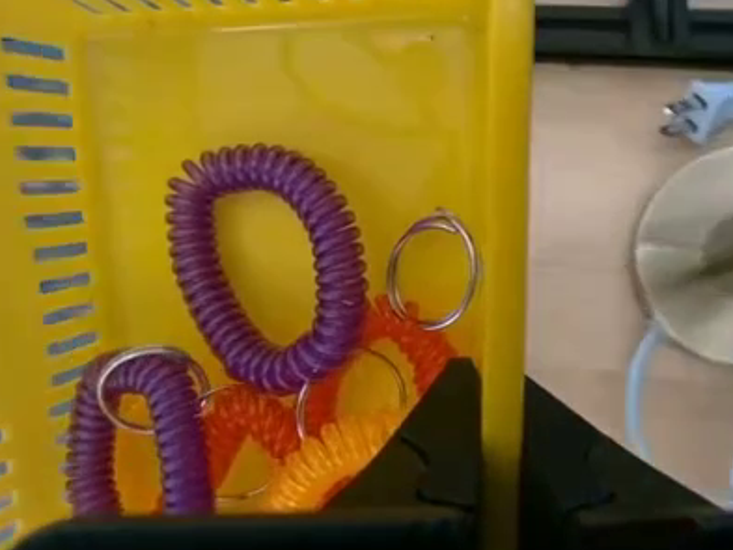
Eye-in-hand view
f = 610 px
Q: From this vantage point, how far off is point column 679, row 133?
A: 0.268 metres.
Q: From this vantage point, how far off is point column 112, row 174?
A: 0.192 metres.
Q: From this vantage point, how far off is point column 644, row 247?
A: 0.263 metres.
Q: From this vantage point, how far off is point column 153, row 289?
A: 0.191 metres.
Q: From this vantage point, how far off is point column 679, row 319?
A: 0.255 metres.
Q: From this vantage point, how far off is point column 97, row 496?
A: 0.176 metres.
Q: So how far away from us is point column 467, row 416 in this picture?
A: 0.079 metres.
